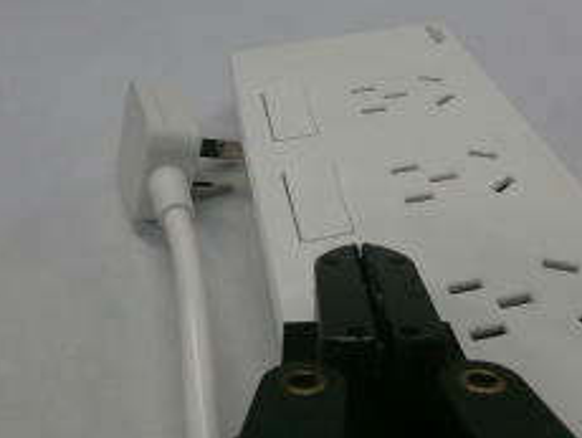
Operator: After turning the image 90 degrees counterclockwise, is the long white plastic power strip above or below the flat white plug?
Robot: above
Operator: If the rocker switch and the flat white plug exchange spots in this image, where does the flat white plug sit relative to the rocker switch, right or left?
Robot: right
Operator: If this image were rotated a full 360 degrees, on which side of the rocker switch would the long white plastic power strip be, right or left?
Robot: right
